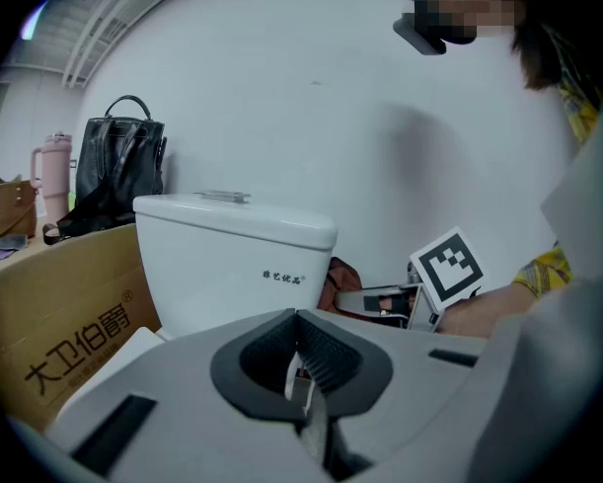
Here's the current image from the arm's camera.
Query: Let me know whether the point at (181, 347) is farther from the camera than 5 inches. (Y/N)
Result: N
Query: The point at (339, 207) is how far from the camera in inches? Tell me briefly.
Result: Maybe 13.7 inches.
Query: Can you tell how far the point at (196, 281) is from the camera in inches? Tell me briefly.
Result: Roughly 7.5 inches from the viewpoint.
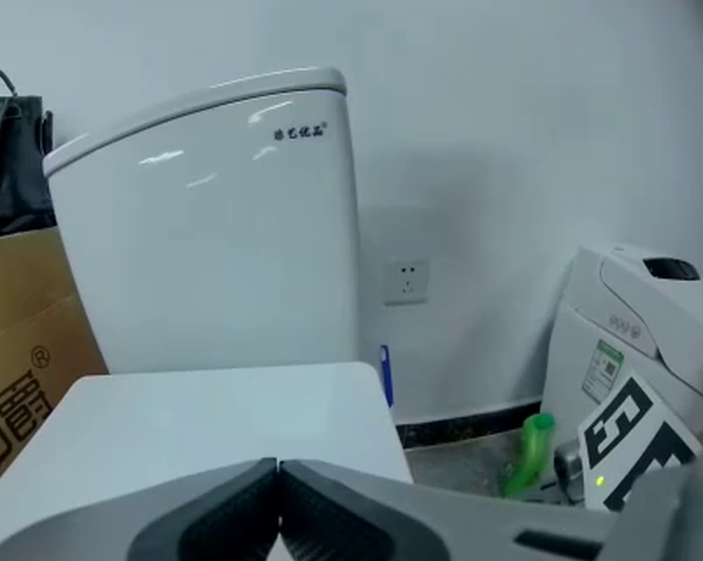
Query: Let me know whether the point at (65, 363) is farther from the camera than 21 inches. (Y/N)
Result: N
Query: The point at (172, 402) is how far from the camera in inches? Tell me briefly.
Result: Maybe 7.3 inches.
Query: Can you tell how far the point at (114, 346) is from the camera in inches? Tell me briefly.
Result: Roughly 9.4 inches from the viewpoint.
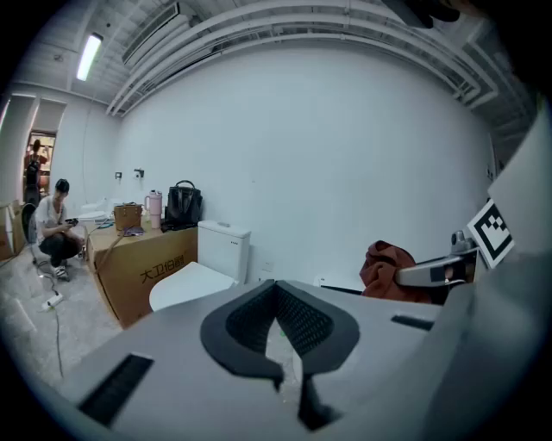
Query: Let me know whether the point at (234, 121) is farther from the camera than 20 inches. (Y/N)
Result: Y
Query: The point at (267, 220) is how far from the camera in inches? Tell me briefly.
Result: Maybe 36.3 inches.
Query: Can you tell how far the point at (293, 240) is from the camera in inches? Tell me briefly.
Result: Roughly 35.3 inches from the viewpoint.
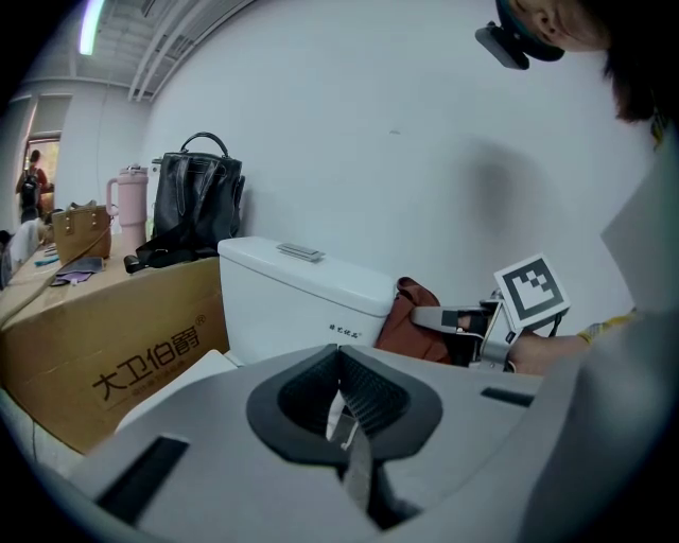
Query: Let me know whether the point at (453, 251) is farther from the camera than 20 inches. (Y/N)
Result: N
Query: The point at (410, 235) is how far from the camera in inches? Tell me briefly.
Result: Maybe 14.3 inches.
Query: Can you tell how far the point at (256, 299) is from the camera in inches? Tell me briefly.
Result: Roughly 10.9 inches from the viewpoint.
